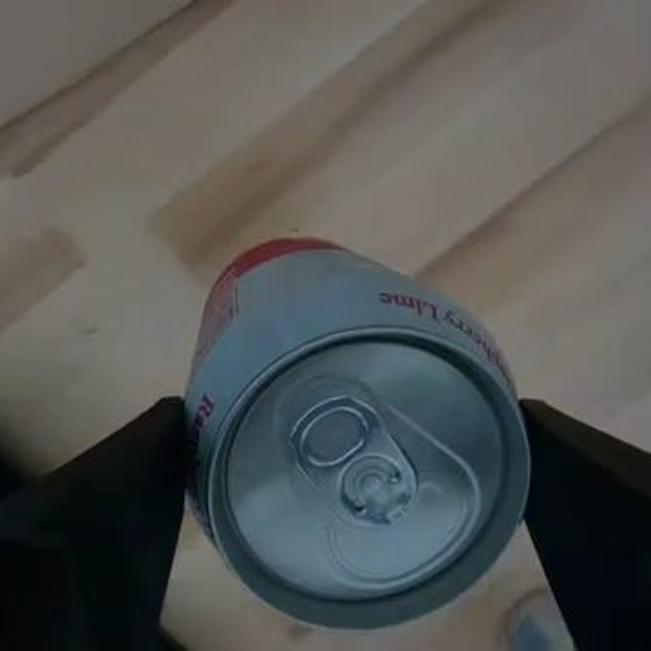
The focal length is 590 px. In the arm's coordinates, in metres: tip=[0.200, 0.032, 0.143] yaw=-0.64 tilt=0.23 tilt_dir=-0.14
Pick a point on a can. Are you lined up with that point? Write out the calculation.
Can: at (357, 418)
Where the gripper would land: (356, 432)
Offset right in the picture ≈ -0.004 m
Offset up in the picture ≈ 0.009 m
Picture right, in the arm's axes = (cos(yaw), sin(yaw)) = (cos(-0.64), sin(-0.64)) = (0.802, -0.597)
Picture up, in the arm's axes = (-sin(yaw), cos(yaw)) = (0.597, 0.802)
Move = offset right × picture right + offset up × picture up = -0.004 × (0.802, -0.597) + 0.009 × (0.597, 0.802) = (0.002, 0.010) m
Goal = tip + move = (0.200, 0.032) + (0.002, 0.010) = (0.202, 0.042) m
Distance to move = √(0.002² + 0.010²) = 0.010 m
Lined up (within 0.02 m)? 0.010 < 0.02, so yes
